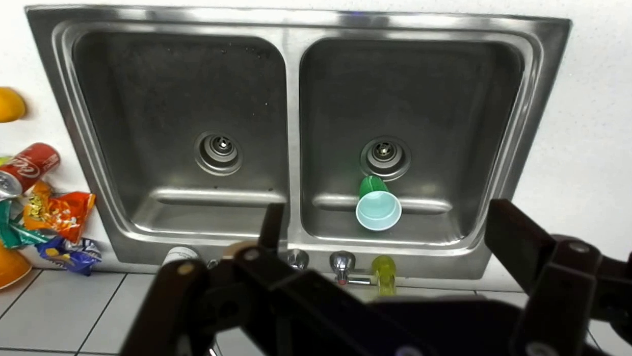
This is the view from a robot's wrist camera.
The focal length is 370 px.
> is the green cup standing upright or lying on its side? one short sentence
The green cup is lying on its side.
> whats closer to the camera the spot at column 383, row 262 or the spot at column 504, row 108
The spot at column 504, row 108.
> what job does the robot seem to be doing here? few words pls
probably moving a cup in or out of the sink
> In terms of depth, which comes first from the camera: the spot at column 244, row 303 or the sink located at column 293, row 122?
The spot at column 244, row 303.
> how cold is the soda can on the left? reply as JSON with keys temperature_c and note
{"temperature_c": null, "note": "can't tell the can's temperature from a photo"}
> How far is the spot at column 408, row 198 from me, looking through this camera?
Approx. 86.3 cm.
